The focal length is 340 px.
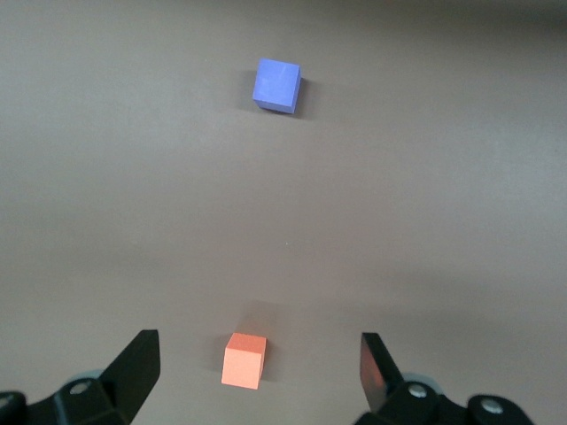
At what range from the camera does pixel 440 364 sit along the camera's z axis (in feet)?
1.949

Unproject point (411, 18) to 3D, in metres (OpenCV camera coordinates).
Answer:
(0.197, -0.307, 0.532)

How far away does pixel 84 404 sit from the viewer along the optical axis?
9.8 cm

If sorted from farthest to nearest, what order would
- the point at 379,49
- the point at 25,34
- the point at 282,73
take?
1. the point at 25,34
2. the point at 379,49
3. the point at 282,73

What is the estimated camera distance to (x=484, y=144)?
54.6 centimetres

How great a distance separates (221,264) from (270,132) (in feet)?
0.793

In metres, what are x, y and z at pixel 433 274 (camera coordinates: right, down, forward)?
(0.250, 0.102, 0.576)

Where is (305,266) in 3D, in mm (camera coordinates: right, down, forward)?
(34, 91, 591)

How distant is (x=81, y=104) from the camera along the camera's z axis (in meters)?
0.584

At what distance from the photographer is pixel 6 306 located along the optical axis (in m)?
0.639

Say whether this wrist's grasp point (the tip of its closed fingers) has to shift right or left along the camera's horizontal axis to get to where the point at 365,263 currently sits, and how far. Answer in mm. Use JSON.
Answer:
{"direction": "right", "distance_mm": 146}

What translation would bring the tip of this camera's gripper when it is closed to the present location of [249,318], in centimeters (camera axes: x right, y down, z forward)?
(-5.4, 12.6, 44.6)

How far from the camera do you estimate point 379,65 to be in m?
0.543

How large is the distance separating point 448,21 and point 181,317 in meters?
0.665

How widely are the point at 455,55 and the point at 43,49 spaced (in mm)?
681

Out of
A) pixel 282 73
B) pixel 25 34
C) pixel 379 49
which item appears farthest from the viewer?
pixel 25 34

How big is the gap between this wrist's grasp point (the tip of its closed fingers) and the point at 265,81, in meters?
0.419

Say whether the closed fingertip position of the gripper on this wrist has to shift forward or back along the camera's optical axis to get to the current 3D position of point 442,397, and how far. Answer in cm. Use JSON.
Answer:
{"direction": "back", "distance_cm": 5.7}

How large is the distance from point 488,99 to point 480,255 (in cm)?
25.2

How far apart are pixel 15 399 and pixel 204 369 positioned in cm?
56.5

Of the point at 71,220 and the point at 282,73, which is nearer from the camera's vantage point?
the point at 282,73

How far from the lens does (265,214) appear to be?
58.5 centimetres

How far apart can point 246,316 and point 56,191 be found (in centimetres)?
40.6

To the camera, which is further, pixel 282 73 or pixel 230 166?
pixel 230 166

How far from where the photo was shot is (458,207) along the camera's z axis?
1.839 ft

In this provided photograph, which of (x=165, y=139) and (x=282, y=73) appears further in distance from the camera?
(x=165, y=139)

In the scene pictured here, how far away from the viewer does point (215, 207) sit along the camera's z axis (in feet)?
1.933
